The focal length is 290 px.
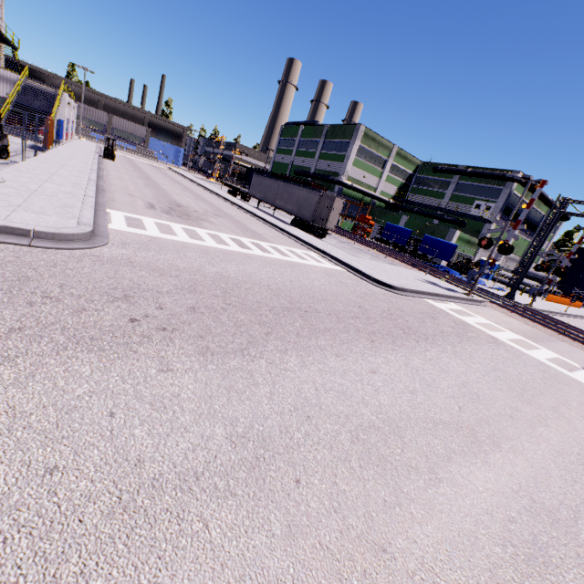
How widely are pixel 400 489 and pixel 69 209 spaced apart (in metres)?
10.6

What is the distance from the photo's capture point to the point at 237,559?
2248mm

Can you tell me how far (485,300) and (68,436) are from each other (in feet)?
74.3

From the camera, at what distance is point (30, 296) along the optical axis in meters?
4.54

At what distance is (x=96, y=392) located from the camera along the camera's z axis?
3262mm

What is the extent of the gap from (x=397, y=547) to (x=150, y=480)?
2.36m

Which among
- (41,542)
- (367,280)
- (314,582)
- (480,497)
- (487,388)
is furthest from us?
(367,280)

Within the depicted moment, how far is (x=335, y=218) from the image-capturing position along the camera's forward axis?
2569 centimetres

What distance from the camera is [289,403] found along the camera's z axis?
13.5ft

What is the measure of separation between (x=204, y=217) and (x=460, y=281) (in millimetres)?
22018

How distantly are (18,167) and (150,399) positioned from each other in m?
14.3

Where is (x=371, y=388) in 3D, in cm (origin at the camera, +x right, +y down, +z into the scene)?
(142, 171, 520)

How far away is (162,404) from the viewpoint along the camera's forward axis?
3.40 m

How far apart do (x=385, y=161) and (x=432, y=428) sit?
168 feet

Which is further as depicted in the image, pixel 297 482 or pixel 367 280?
pixel 367 280

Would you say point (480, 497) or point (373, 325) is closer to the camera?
point (480, 497)

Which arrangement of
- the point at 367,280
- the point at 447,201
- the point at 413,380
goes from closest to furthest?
1. the point at 413,380
2. the point at 367,280
3. the point at 447,201

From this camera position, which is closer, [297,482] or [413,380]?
[297,482]

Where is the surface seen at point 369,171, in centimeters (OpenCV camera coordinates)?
(1245, -1953, 4716)

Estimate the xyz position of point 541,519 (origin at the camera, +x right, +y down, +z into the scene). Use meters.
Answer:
(3.07, 2.81, 3.60)

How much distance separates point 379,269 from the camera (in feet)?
57.0

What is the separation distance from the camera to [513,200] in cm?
4266

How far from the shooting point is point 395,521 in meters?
2.96
